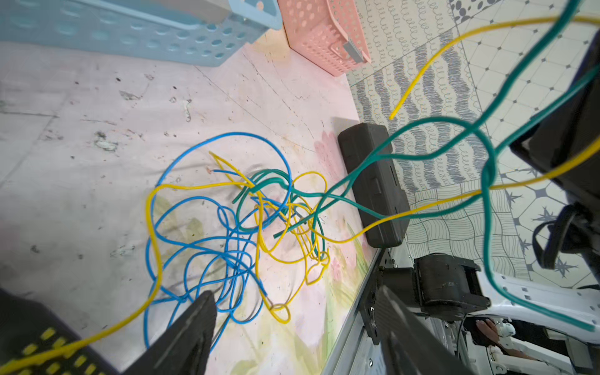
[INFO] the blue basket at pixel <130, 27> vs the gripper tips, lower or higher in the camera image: Higher
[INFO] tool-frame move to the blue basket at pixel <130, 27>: Left by 9.9 centimetres / up by 10.8 centimetres / forward by 8.8 centimetres
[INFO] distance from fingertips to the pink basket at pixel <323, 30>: 36.3 centimetres
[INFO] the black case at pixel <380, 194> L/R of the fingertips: Right
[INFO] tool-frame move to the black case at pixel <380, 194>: Right by 15.8 centimetres / down by 11.0 centimetres / forward by 28.1 centimetres
